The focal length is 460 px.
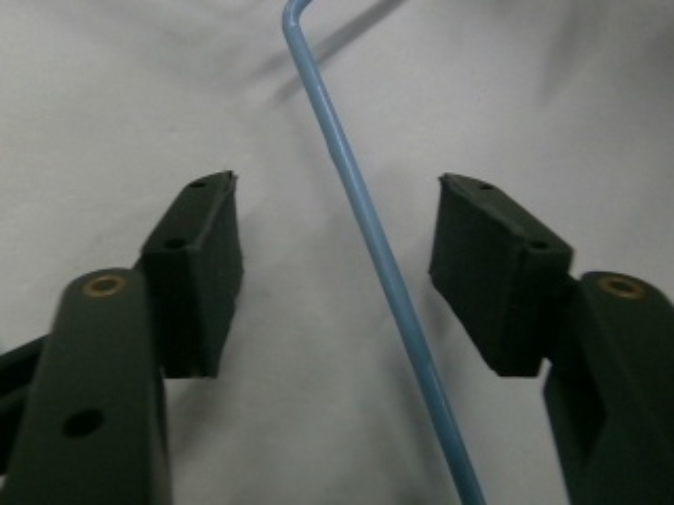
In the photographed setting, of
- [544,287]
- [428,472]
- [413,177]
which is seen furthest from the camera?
[413,177]

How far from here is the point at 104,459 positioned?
0.04 meters

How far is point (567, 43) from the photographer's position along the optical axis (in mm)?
150

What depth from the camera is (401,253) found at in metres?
0.12

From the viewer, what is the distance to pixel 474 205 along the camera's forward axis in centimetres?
8.5

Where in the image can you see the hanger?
[382,261]

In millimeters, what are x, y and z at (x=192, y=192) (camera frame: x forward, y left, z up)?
(83, 27, 11)

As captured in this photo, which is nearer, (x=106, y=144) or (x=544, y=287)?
(x=544, y=287)

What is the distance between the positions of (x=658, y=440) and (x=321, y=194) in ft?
0.28

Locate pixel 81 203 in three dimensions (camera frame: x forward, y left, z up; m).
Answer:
(0.107, 0.062, 0.012)

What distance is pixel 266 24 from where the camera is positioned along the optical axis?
13.2cm

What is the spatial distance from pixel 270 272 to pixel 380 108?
0.188ft

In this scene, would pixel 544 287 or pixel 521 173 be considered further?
pixel 521 173

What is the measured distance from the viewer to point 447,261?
0.10m

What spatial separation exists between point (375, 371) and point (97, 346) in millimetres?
67

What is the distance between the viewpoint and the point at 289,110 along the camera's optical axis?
0.12 m

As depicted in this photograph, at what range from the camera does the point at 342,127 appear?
126 mm
